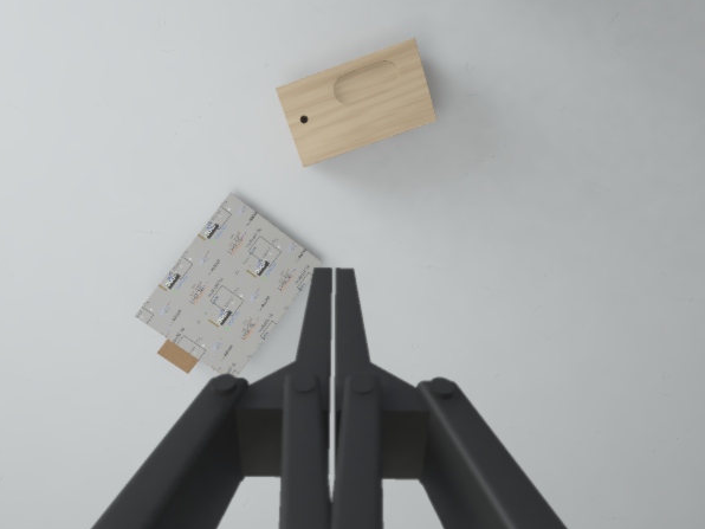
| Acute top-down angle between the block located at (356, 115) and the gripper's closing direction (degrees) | 19 |
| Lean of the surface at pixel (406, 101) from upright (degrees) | 90 |
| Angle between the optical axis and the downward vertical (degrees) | 17 |
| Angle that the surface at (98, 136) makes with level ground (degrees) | 0 |
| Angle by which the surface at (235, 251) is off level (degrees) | 13 |
